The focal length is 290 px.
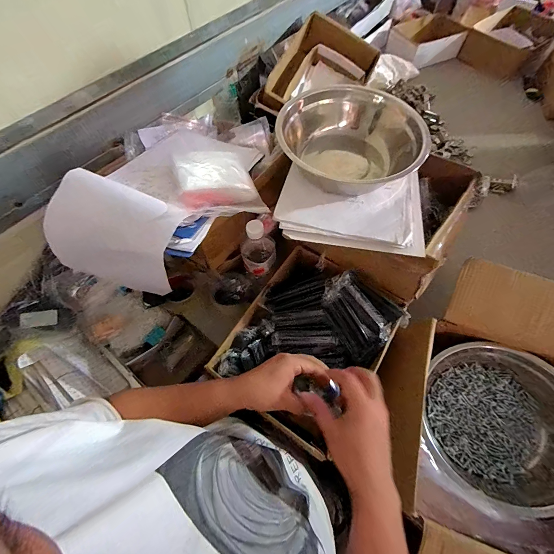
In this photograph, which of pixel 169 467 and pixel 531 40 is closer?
pixel 169 467

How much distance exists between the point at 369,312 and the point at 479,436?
28.9 cm

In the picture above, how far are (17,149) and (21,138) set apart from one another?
0.019m

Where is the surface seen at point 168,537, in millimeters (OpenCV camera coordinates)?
(-84, 201, 222)

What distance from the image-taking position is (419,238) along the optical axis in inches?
17.94

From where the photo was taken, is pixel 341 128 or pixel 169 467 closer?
pixel 169 467

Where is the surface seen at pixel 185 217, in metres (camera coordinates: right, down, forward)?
(-0.136, -0.088, 0.427)

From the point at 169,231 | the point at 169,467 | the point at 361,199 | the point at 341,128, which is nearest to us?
the point at 169,467

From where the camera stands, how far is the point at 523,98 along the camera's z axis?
3.351ft

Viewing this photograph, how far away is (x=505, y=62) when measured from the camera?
1.116m

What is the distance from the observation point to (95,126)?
0.530 metres

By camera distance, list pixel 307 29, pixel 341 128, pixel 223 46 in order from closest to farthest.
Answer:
pixel 341 128, pixel 223 46, pixel 307 29

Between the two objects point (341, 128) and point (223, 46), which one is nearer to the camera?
point (341, 128)

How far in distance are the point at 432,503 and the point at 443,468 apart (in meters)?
0.057

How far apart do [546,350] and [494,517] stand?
27.4 centimetres

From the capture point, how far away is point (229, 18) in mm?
604

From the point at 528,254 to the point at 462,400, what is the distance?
1.674ft

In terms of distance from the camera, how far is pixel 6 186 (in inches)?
18.92

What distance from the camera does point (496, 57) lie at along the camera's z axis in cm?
110.3

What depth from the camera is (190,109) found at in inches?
25.95

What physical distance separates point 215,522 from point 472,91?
4.808ft

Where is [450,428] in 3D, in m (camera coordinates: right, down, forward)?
(0.312, 0.272, 0.518)

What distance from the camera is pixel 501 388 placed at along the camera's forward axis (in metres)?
0.536
